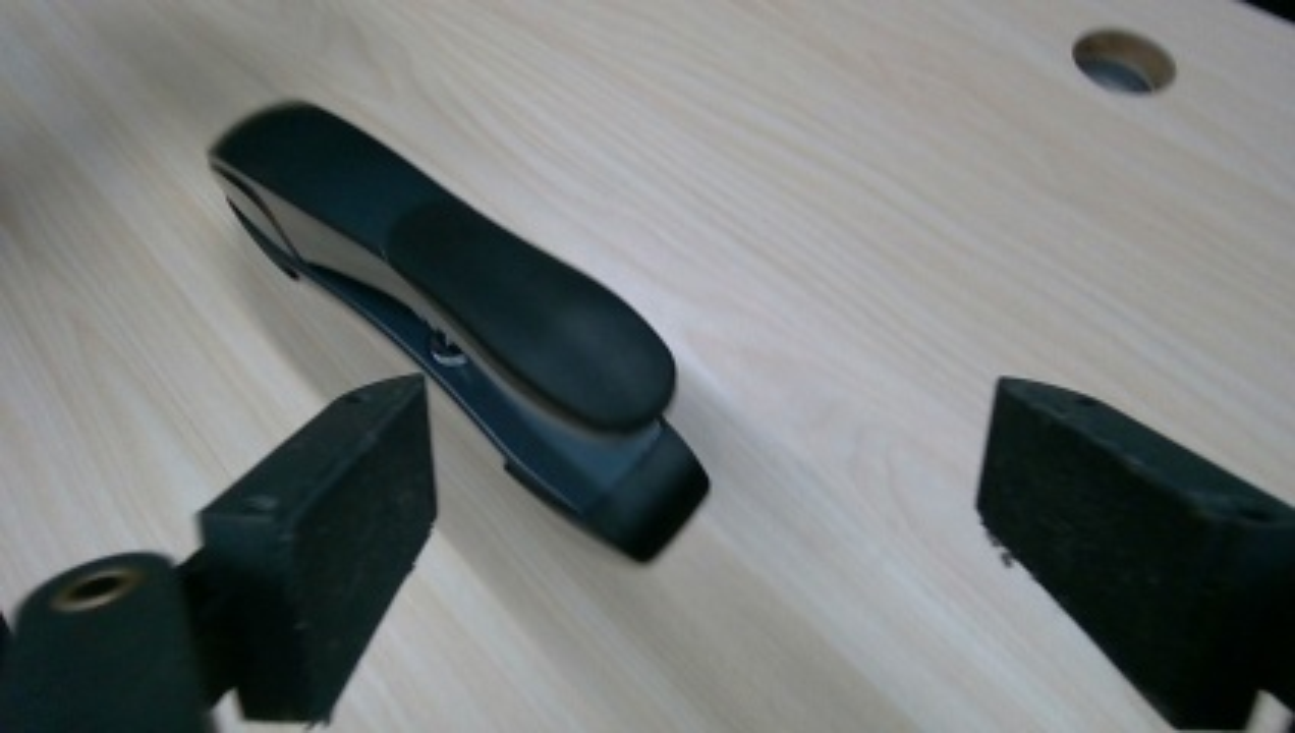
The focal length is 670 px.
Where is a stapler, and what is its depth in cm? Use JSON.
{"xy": [545, 358], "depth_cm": 17.5}
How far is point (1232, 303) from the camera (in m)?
0.272
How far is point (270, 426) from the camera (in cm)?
25.3
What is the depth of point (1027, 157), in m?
0.309
